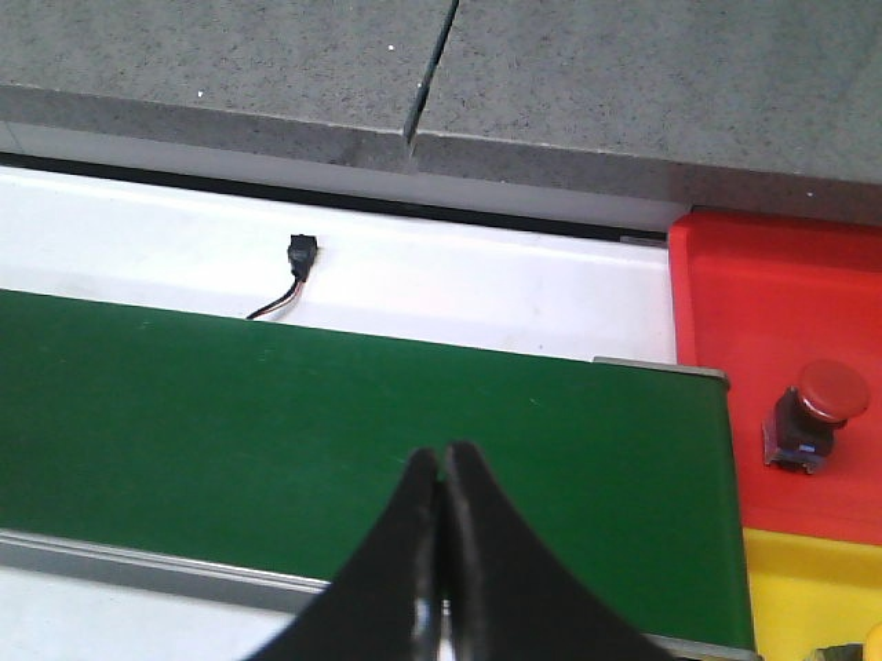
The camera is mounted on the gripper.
how much distance between gripper fingers and the red button at 834,393
Answer:
13.5 in
Please say if the green conveyor belt at 234,441 is on the left or right of the tool.
Answer:
left
Compute the distance along the gripper's forward axis from the finger tips to the green conveyor belt at 234,441.
Answer:
9.3 in
